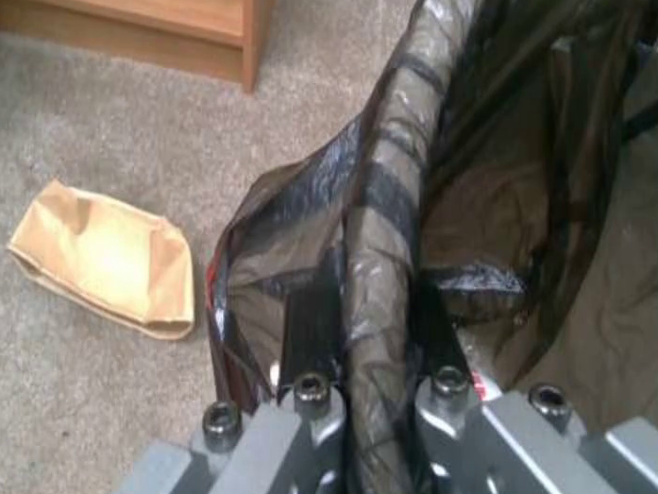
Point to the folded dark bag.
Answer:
(523, 153)

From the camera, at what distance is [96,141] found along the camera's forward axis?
579 millimetres

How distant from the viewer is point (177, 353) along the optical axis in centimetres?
47.2

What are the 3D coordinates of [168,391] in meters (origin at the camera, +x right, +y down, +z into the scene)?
(-0.157, 0.106, 0.452)

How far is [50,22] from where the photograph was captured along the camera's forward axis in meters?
0.626

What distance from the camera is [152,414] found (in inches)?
17.32

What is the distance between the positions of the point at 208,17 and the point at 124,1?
11.2 centimetres

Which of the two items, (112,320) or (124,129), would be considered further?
(124,129)

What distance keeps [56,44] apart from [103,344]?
36.9 cm

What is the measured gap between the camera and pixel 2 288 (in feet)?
1.548

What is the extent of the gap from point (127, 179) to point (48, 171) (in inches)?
3.60

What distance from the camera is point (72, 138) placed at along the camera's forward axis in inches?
22.59

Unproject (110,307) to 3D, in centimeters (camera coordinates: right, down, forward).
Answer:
(-21.2, 4.4, 44.8)

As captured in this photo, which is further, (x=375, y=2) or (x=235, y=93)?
(x=375, y=2)

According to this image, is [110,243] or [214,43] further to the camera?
[214,43]

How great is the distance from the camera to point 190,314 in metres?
0.450

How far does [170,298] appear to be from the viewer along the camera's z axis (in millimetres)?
449

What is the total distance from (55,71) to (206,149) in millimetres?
227
